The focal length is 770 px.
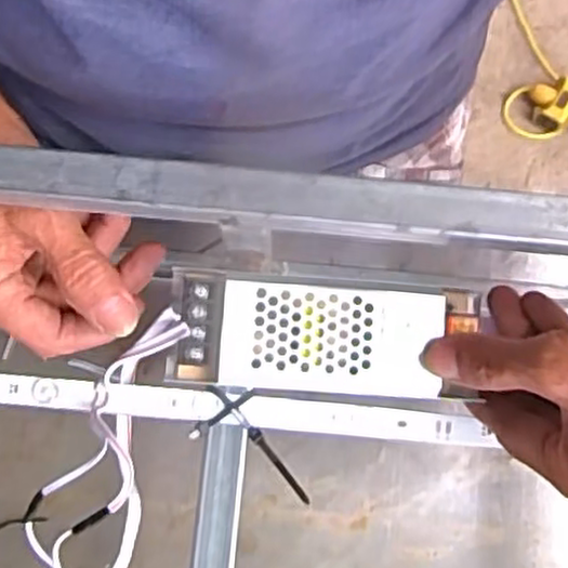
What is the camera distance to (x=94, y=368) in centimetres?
48.3

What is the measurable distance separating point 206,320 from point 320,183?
3.70 inches

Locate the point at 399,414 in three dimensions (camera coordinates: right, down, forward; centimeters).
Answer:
(5.7, 6.4, 38.0)

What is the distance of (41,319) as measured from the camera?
348 millimetres

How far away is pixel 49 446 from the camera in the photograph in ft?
1.572

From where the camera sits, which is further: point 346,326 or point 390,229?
point 346,326

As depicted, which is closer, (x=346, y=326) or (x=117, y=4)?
(x=117, y=4)

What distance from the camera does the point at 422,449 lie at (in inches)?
19.05

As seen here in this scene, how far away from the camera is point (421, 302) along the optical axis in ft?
1.179

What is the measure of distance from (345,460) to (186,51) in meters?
0.285

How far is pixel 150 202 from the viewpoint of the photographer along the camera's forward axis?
297mm

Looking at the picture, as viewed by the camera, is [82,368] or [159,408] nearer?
[159,408]

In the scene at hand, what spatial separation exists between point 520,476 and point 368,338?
19.0 centimetres

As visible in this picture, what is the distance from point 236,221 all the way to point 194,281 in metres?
0.064

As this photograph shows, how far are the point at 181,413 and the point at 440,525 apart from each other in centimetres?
19.7

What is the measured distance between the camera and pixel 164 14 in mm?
281

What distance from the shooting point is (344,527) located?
0.475m

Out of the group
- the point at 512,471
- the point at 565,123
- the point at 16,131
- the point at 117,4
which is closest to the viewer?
the point at 117,4

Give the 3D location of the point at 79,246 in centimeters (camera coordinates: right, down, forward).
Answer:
(-8.8, -1.6, 33.1)

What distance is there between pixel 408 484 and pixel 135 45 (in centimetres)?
31.4

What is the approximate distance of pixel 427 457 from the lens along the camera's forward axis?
48.2 centimetres

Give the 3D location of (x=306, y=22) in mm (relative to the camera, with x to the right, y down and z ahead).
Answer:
(8, -96, 282)

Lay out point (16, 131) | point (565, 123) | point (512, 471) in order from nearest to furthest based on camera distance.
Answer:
point (16, 131) < point (512, 471) < point (565, 123)
